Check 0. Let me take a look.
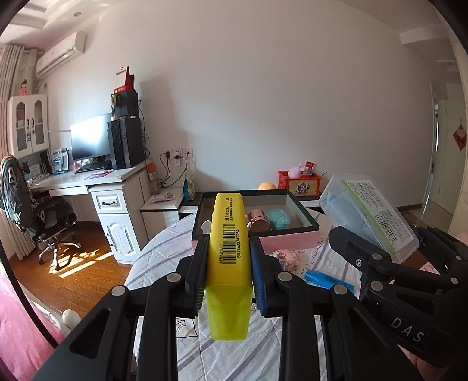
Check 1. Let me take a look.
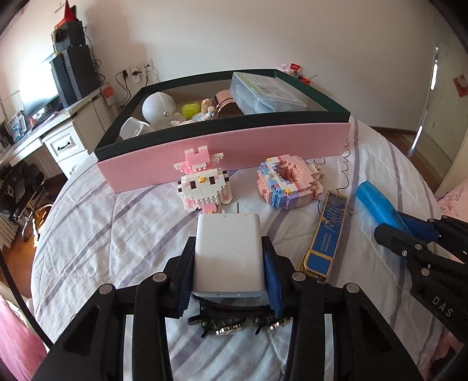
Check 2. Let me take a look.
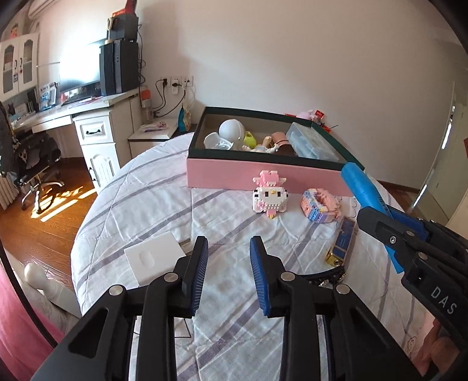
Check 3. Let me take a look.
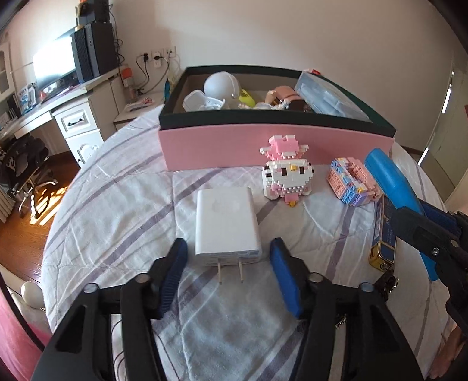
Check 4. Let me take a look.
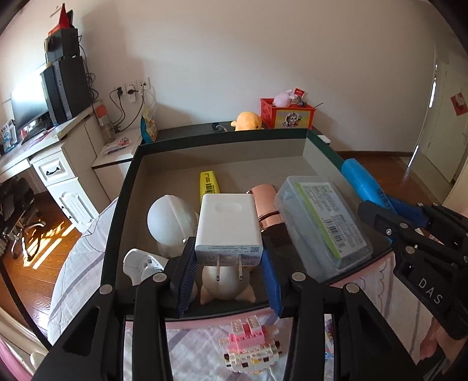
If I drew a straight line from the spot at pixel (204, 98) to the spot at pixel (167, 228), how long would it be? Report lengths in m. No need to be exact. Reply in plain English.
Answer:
The vector from the spot at pixel (204, 98) to the spot at pixel (167, 228) has a length of 1.17 m.
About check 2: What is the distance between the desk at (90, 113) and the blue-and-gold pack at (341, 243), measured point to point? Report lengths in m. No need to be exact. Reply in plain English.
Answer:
Straight-line distance, the desk at (90, 113) to the blue-and-gold pack at (341, 243): 1.21 m.
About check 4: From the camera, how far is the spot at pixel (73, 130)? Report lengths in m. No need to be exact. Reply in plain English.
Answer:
From where the picture was taken, the spot at pixel (73, 130) is about 0.65 m away.
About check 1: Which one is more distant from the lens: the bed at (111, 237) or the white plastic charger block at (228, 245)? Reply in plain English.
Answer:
Of the bed at (111, 237) and the white plastic charger block at (228, 245), the one sitting further away is the bed.
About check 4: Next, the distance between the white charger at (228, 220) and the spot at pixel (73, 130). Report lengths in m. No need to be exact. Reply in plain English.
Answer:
The Euclidean distance from the white charger at (228, 220) to the spot at pixel (73, 130) measures 1.03 m.
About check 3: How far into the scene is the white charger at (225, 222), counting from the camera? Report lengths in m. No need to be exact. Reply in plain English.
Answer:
From where the picture was taken, the white charger at (225, 222) is about 0.11 m away.
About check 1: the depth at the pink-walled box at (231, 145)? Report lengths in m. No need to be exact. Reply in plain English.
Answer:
The range from the camera to the pink-walled box at (231, 145) is 0.17 m.
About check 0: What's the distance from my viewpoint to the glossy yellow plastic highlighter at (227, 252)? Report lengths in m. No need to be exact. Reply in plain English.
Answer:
The glossy yellow plastic highlighter at (227, 252) lies at roughly 0.10 m from the camera.
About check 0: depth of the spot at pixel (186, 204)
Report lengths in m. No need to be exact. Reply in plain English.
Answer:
The spot at pixel (186, 204) sits 1.38 m from the camera.
